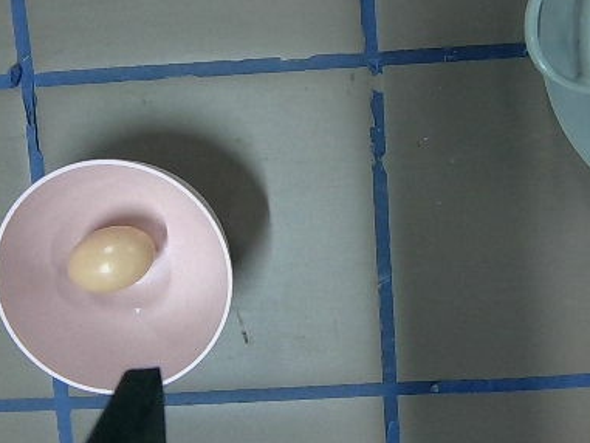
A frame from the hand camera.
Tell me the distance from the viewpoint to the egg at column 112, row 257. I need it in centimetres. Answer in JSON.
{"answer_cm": 47.0}

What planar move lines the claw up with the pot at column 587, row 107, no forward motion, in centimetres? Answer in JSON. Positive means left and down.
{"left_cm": -13.3, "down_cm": -4.1}

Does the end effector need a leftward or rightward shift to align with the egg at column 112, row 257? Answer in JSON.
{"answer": "left"}

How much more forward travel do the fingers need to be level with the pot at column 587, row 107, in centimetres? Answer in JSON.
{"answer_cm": 24.5}

